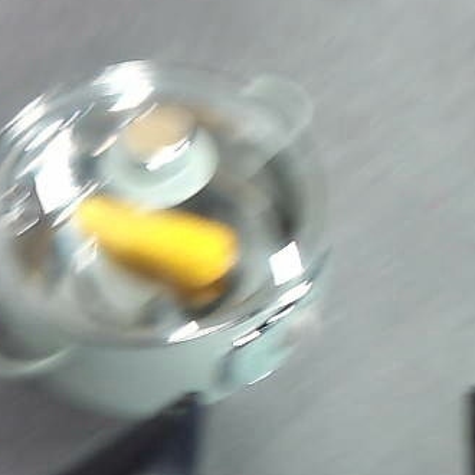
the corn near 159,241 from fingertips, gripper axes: 13.2 cm to the left, 7.4 cm down, 35.5 cm forward
